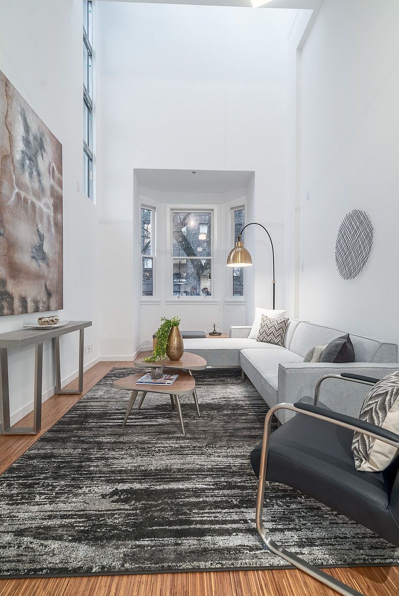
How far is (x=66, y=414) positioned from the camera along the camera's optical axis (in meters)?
3.04

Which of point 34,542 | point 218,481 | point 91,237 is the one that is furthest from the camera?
point 91,237

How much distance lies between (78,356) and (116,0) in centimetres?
417

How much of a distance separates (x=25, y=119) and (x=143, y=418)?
2547 mm

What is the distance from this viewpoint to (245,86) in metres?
5.74

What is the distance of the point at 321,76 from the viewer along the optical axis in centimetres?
422

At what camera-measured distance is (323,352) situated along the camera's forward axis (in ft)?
8.98

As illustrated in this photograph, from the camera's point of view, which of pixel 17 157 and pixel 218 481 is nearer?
pixel 218 481

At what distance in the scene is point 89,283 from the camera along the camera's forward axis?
5.04 metres

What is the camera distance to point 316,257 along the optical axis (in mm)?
4391

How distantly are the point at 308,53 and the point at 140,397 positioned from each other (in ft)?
15.4

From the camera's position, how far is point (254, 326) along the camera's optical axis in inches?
197

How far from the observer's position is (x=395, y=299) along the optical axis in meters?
2.64

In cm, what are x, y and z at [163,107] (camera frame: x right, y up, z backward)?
(-55, 292, -566)

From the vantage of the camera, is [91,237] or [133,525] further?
[91,237]

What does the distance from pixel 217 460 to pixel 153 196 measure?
5.45 meters

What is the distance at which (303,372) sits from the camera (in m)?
2.31

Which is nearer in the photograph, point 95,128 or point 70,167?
point 70,167

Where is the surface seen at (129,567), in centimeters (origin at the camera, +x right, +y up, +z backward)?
(-25, -98, -131)

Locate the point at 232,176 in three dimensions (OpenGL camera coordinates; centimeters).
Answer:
(54, 198, -601)

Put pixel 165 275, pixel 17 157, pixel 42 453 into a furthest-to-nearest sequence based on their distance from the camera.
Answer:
pixel 165 275
pixel 17 157
pixel 42 453

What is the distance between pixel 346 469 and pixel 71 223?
3797 millimetres

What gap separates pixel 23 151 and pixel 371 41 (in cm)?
293
